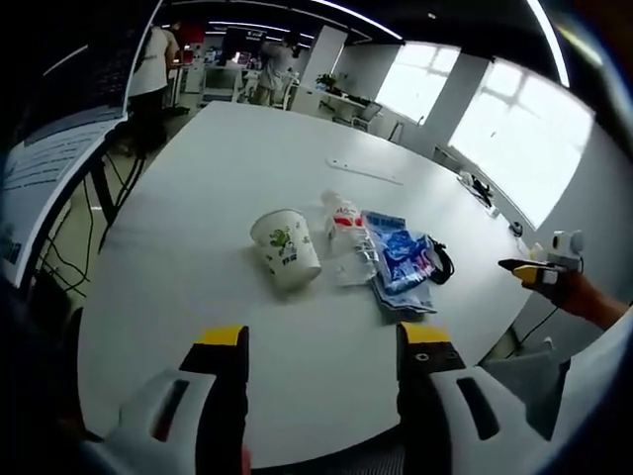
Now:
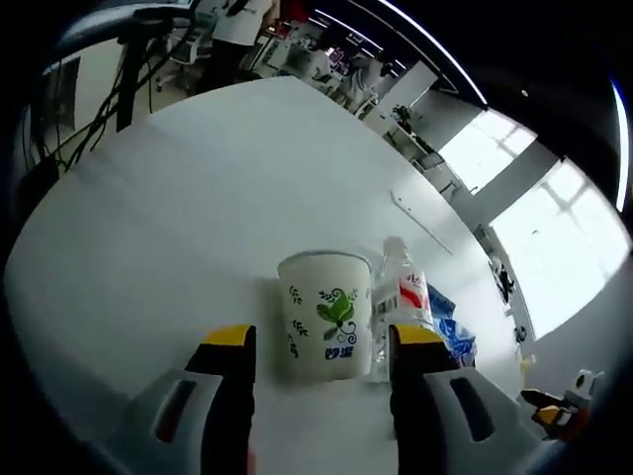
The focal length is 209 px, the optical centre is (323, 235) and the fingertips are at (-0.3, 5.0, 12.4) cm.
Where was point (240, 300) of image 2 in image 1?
[235, 266]
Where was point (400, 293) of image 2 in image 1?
[335, 222]
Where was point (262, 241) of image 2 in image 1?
[238, 228]
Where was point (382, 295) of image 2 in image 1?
[327, 229]
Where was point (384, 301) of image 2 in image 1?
[329, 232]
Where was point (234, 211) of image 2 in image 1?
[215, 219]
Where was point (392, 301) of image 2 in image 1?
[333, 229]
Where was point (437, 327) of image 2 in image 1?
[388, 239]
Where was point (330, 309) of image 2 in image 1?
[277, 241]
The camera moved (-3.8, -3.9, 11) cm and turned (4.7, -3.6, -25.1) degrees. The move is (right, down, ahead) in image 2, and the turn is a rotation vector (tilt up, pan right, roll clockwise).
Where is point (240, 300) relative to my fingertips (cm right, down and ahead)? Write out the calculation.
Match in image 1: (235, 266)
Lens distortion: too large to triangulate
Depth by eye ~ 14.3 cm
Right of the camera ~ -6.2 cm
Down from the camera ~ 4.8 cm
Offset = (right, down, depth) - fingertips = (-6.2, 4.8, 14.3) - (-0.3, 5.0, 12.4) = (-5.9, -0.2, 1.9) cm
Would the fingertips close on that exact spot? no
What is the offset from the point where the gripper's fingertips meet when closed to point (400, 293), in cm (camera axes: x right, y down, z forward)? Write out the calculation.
Match in image 1: (335, 222)
Lens distortion: too large to triangulate
Depth by eye ~ 18.9 cm
Right of the camera ~ 7.5 cm
Down from the camera ~ 5.6 cm
Offset = (right, down, depth) - fingertips = (7.5, 5.6, 18.9) - (-0.3, 5.0, 12.4) = (7.8, 0.6, 6.5) cm
Would the fingertips close on that exact spot? no
